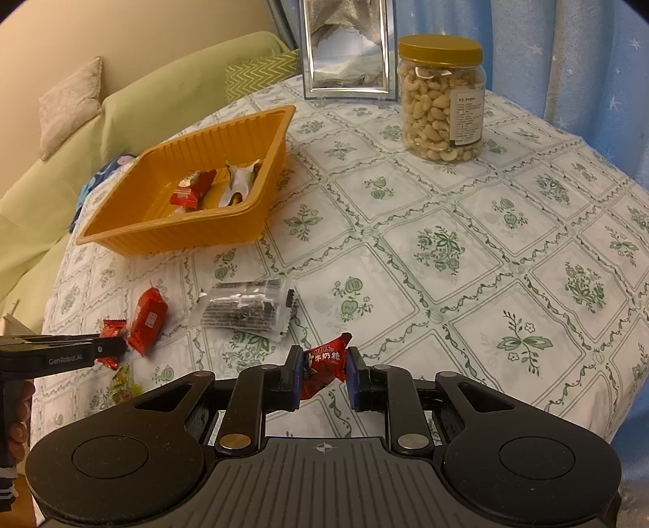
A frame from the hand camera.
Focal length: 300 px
**Distance to the spot at pixel (206, 87) exceeds distance to the spot at pixel (433, 270) by how much in centimetres? Round it.**
88

**Distance to the spot at pixel (198, 127) exceeds distance to the spot at pixel (188, 209) by how much in centimetres? Round it.**
21

**the spot at pixel (253, 165) vs the spot at pixel (339, 246), which is further away**
spot at pixel (253, 165)

**distance camera the spot at pixel (284, 258)
[centimetres] Round it.**
27

**Using depth, how far is the spot at pixel (284, 258) from the spot at pixel (198, 127) in centimetres? Round it.**
50

